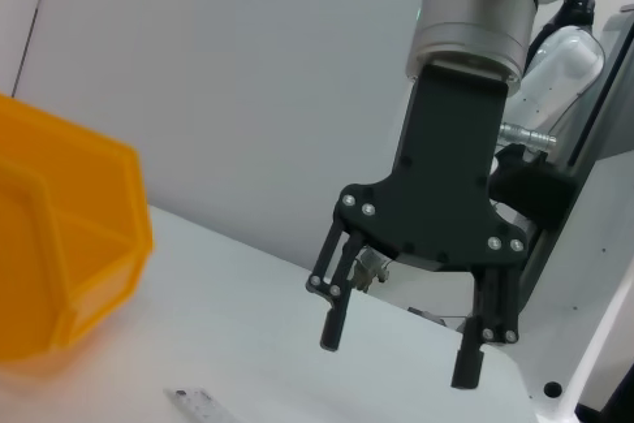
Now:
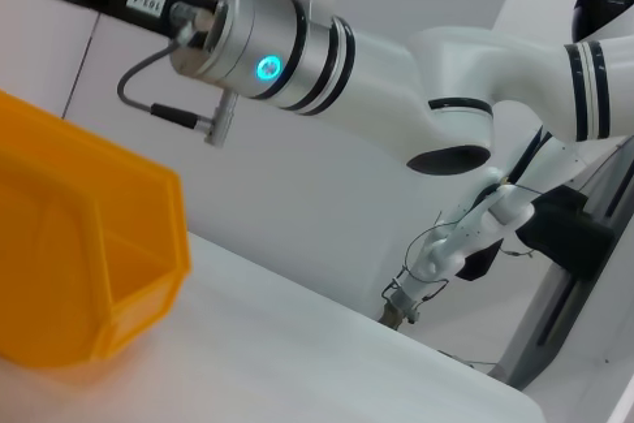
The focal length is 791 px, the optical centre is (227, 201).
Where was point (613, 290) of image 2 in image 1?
[578, 238]
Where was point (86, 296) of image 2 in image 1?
[41, 283]
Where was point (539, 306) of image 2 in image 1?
hidden
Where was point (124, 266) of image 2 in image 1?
[83, 247]
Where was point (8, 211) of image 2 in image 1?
out of view
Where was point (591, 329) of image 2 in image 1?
[558, 278]
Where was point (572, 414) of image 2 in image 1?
[543, 361]
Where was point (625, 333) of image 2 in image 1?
[591, 280]
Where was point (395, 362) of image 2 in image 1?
[367, 326]
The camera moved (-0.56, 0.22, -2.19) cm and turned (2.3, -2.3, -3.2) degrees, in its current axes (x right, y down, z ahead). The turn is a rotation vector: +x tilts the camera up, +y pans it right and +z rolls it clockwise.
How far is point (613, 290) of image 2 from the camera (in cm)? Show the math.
Match in image 1: (578, 238)
Lens distortion: small
Corrected for the turn = (578, 238) rotated by (-2.3, 2.3, 3.2) degrees = (614, 292)
Parallax in y = 292 − 290 = 2 px, too small to triangulate
Estimated depth ≈ 201.8 cm
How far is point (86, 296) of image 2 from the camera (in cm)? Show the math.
Match in image 1: (41, 283)
Lens distortion: small
Corrected for the turn = (41, 283) rotated by (-2.3, 2.3, 3.2) degrees = (68, 305)
Parallax in x = 68 − 86 = -18 px
Pixels from centre = 68 − 227 = -159 px
Depth = (focal length × move right − pixels from centre × move ahead) / parallax = (791 × (-0.56) − (-159) × (-2.19)) / (-18) = (-442.96 − 348.21) / (-18) = -791.17 / (-18) = 44.0 cm
